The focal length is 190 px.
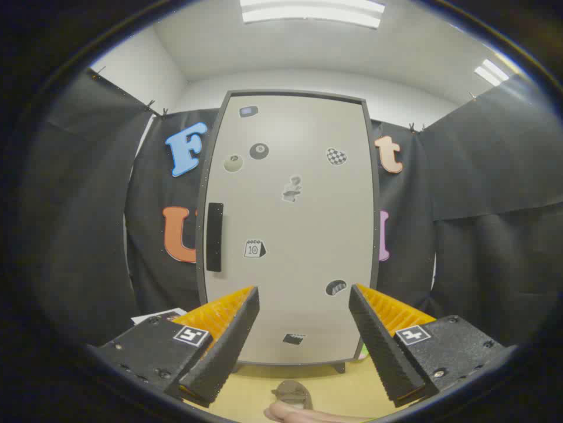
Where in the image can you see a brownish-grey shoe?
(292, 392)

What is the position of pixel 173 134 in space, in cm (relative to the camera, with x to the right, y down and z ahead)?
(-77.0, -61.4, 105.4)

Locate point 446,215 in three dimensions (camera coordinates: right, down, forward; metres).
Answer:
(0.829, 0.019, 0.684)

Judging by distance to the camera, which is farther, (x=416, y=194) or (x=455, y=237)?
(x=416, y=194)

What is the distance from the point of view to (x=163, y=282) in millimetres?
918

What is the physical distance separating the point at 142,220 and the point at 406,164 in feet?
5.687

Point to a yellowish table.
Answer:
[264, 384]

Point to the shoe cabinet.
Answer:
(288, 229)

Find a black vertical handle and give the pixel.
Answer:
[214,237]

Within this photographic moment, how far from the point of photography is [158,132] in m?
1.052

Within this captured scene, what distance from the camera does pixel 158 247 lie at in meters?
0.955

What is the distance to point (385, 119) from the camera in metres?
1.460

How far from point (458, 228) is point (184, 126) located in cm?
180.4

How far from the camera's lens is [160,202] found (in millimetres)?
995

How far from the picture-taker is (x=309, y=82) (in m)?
1.607

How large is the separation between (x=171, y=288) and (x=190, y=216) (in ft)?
1.735

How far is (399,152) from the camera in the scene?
1.008m

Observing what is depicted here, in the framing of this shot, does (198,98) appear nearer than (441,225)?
No

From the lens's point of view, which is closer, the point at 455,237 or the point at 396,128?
the point at 455,237

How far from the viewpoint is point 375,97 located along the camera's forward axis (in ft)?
4.997

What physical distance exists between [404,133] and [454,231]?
32.49 inches
